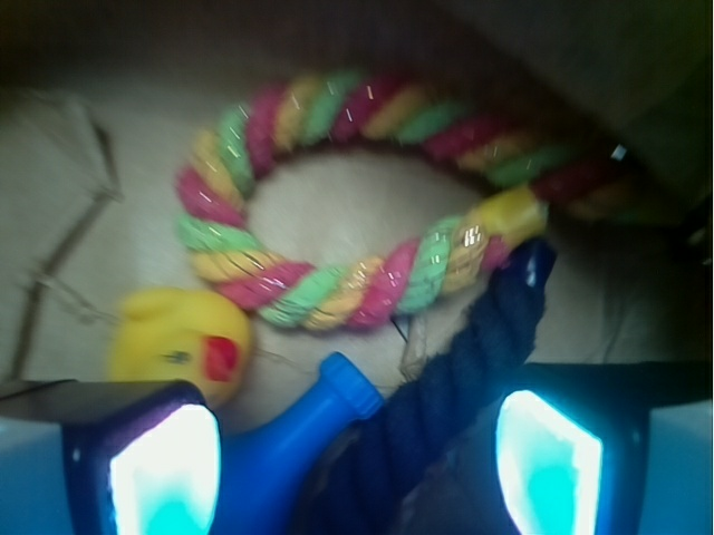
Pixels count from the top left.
<question>I want to know how far pixel [450, 171] is from the camera.
(A) 14.2 centimetres
(B) 26.6 centimetres</question>
<answer>(A)</answer>
